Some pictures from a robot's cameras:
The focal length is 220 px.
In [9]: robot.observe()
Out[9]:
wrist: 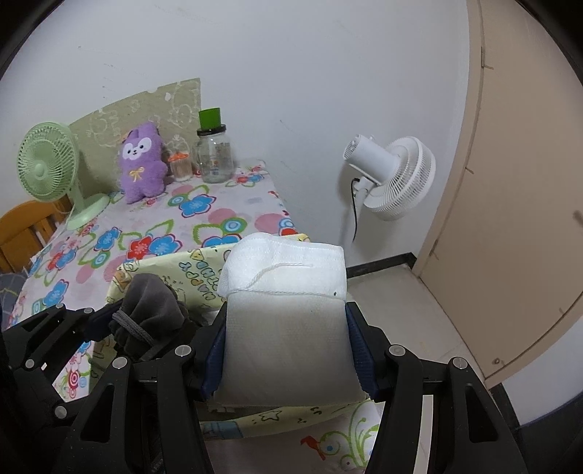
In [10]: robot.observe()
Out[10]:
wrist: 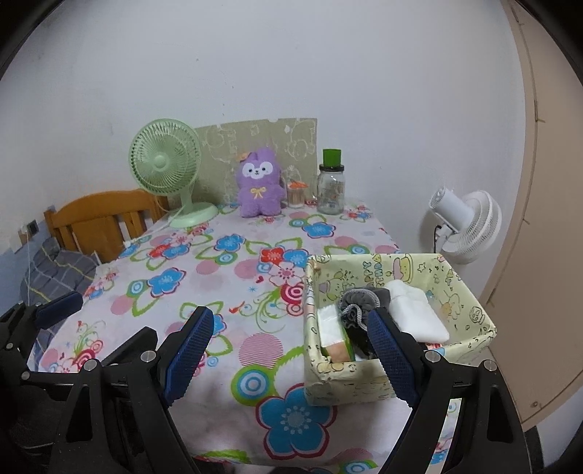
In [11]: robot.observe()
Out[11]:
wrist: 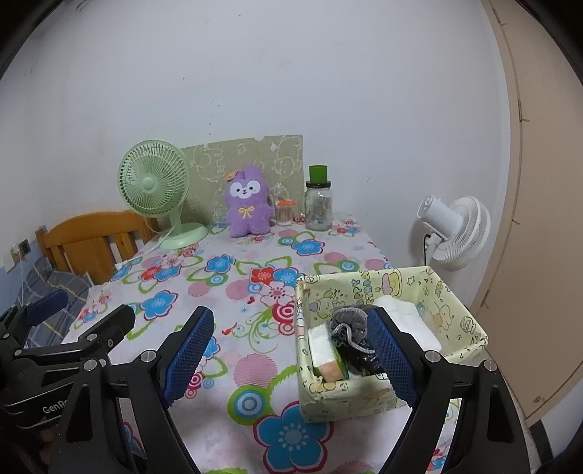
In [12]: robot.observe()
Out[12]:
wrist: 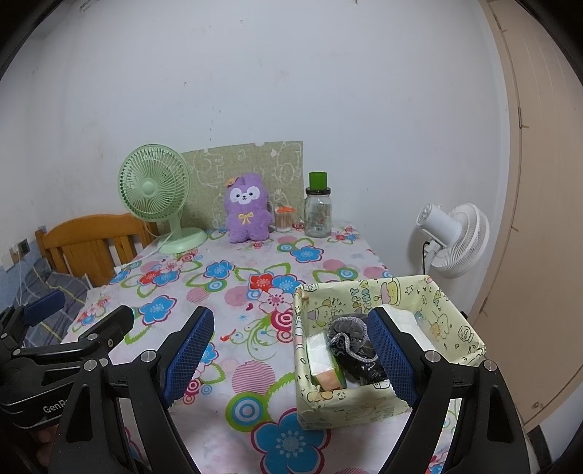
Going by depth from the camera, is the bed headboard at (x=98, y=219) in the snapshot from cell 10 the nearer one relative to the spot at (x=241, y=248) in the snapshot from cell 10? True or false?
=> False
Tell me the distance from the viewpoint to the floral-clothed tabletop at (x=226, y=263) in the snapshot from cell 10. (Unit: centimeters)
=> 44 cm
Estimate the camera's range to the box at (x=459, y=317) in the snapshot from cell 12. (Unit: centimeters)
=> 20 cm
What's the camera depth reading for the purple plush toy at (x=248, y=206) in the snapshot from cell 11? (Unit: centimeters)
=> 62 cm
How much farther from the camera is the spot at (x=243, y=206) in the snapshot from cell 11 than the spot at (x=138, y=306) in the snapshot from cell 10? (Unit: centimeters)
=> 29 cm
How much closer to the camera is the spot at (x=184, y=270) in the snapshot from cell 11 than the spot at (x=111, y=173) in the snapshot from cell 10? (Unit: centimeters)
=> 18 cm
